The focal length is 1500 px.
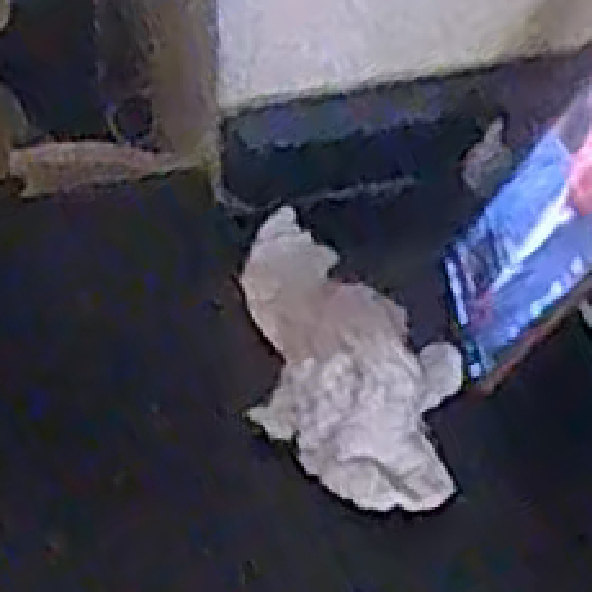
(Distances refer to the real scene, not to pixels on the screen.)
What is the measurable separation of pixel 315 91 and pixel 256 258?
77mm

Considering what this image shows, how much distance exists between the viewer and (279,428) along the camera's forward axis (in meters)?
0.593

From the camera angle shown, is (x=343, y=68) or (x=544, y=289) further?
(x=343, y=68)

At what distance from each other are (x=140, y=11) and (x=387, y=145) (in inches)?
11.76

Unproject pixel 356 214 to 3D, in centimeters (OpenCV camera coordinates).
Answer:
(2.7, -3.7, 71.1)

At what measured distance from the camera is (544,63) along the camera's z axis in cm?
68.3

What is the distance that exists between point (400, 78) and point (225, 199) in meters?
0.093

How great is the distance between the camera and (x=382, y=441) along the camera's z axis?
22.68 inches

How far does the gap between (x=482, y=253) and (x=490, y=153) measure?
0.047 metres

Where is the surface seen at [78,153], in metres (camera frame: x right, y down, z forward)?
(-0.113, -0.074, 0.784)

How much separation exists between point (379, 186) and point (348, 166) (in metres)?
0.019

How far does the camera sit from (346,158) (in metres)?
0.693

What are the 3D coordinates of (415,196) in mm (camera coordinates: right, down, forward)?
(55, -45, 713)

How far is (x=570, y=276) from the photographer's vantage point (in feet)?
1.887

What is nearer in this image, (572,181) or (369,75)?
(572,181)

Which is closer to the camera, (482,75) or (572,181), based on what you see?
(572,181)

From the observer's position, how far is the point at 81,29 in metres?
0.932

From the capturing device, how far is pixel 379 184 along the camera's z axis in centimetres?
70.4

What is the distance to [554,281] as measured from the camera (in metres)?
0.580

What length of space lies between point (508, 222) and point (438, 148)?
88mm

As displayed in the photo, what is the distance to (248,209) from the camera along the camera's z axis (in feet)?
2.270
